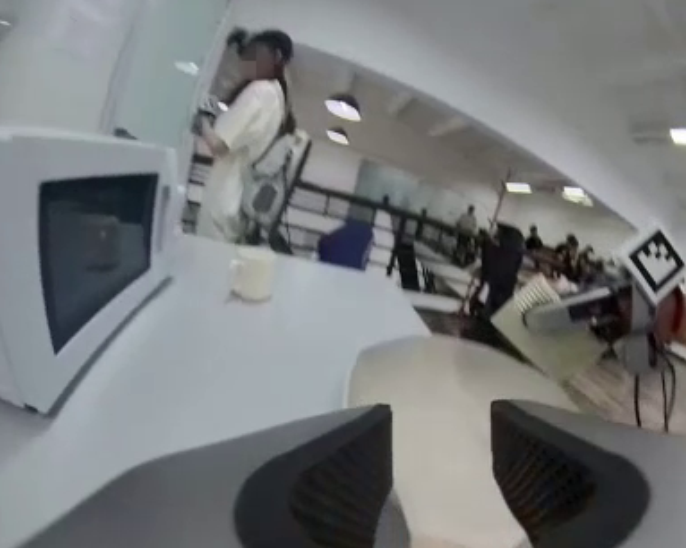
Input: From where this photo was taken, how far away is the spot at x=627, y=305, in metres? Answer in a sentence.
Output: From the lens, the spot at x=627, y=305 is about 0.173 m away.
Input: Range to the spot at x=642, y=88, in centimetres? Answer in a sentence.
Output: The spot at x=642, y=88 has a depth from the camera of 154.3 cm.
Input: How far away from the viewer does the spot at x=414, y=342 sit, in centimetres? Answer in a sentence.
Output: Looking through the camera, the spot at x=414, y=342 is about 37.9 cm away.
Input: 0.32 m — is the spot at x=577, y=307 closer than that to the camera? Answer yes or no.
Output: yes
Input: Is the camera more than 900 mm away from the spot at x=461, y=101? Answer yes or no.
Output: yes
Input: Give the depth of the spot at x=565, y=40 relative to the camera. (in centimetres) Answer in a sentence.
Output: The spot at x=565, y=40 has a depth from the camera of 178.7 cm.
